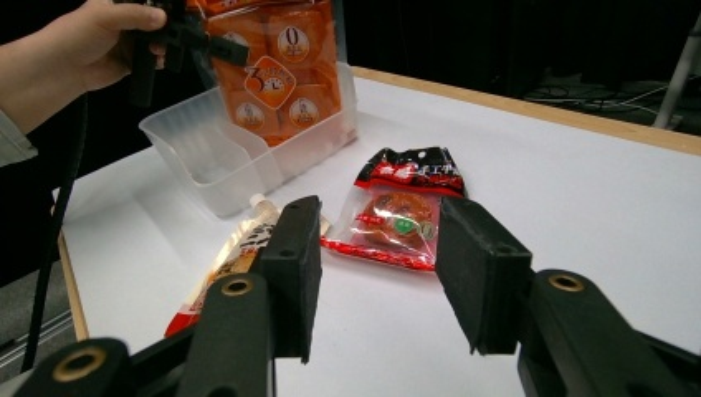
From the viewpoint of this photo, pixel (167, 308) is 307 millimetres away.
Relative to the camera, pixel (513, 282) sits at a depth of 71 millimetres.
In camera coordinates, pixel (511, 270) has a depth of 71 millimetres.
Pixel (402, 88) is at a depth of 585 millimetres.
distance from pixel (511, 270) to pixel (402, 88) is roughly 553 millimetres
From the camera's viewpoint, the farther of pixel (491, 349) and pixel (501, 161) is pixel (501, 161).
The real-world distance between pixel (513, 282) and pixel (167, 308) is approximately 312 millimetres.
